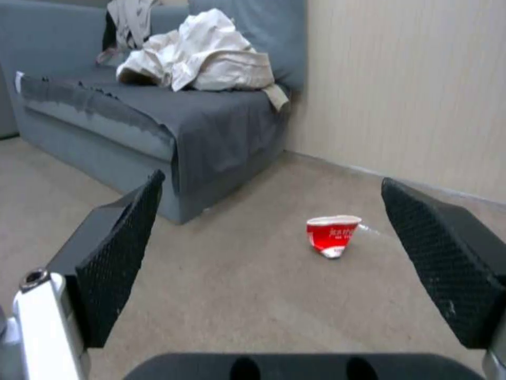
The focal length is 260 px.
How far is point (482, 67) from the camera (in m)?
0.91
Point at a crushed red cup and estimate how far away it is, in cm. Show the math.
Location: (329, 233)
Edge pixels: (308, 236), (351, 236)
Apparent size = 351 - 308 = 43 px
Physical size ≈ 12.7 cm
Distance from the camera = focal length · physical size / apparent size = 260 · 12.7 / 43 = 76.8 cm
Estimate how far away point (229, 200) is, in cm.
100.1
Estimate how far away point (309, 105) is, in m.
1.29
